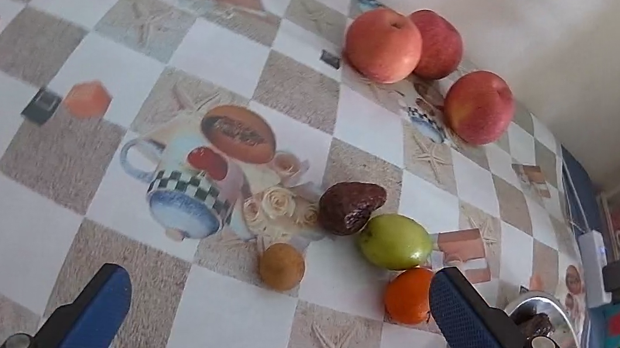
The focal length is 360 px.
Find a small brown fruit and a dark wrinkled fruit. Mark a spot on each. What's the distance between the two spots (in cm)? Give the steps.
Small brown fruit: pixel (282, 262), depth ≈ 19.4 cm
Dark wrinkled fruit: pixel (347, 204), depth ≈ 21.7 cm
Offset in the image plane ≈ 5.0 cm
Depth offset = 21.7 - 19.4 = 2.3 cm
Straight-line distance = √(offset in the image plane² + depth offset²) = √(5.0² + 2.3²) = 5.5 cm
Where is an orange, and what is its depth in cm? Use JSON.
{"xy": [409, 292], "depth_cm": 20.5}
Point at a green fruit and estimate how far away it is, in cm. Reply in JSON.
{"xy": [393, 241], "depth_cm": 21.5}
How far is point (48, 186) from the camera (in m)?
0.177
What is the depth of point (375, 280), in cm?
23.3
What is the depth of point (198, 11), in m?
0.283
